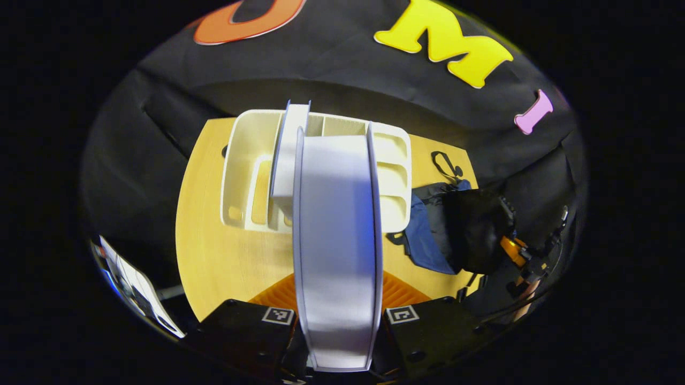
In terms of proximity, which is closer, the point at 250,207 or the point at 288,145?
the point at 288,145

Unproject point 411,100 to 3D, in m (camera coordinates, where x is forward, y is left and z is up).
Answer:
(0.371, -0.192, 0.294)

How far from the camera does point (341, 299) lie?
77 mm

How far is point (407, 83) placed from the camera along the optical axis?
0.311 meters

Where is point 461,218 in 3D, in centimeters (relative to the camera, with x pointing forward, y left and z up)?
(40.4, -35.1, -8.2)

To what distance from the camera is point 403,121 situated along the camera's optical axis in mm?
473

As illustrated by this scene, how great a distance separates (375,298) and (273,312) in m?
0.059

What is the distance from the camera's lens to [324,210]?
92mm

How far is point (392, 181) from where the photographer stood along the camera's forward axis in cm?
31.5

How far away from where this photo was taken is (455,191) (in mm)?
441

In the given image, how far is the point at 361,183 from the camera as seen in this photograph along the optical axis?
0.098 m

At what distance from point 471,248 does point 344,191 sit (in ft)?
1.591

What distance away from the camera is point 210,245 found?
307 mm

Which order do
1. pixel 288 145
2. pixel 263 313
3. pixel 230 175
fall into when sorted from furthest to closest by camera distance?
1. pixel 230 175
2. pixel 288 145
3. pixel 263 313

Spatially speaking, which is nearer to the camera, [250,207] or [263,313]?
[263,313]

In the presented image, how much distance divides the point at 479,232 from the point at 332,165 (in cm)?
46.2

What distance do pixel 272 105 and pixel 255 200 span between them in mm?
295

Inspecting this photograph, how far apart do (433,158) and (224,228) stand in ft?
2.313

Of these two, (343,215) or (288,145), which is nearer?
(343,215)

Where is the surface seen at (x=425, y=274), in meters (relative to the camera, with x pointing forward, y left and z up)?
(0.431, -0.265, -0.285)

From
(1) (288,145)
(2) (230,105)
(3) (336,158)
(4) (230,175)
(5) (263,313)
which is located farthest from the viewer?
(2) (230,105)

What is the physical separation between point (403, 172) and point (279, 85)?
1.217ft

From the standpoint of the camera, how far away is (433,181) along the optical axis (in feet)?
1.705
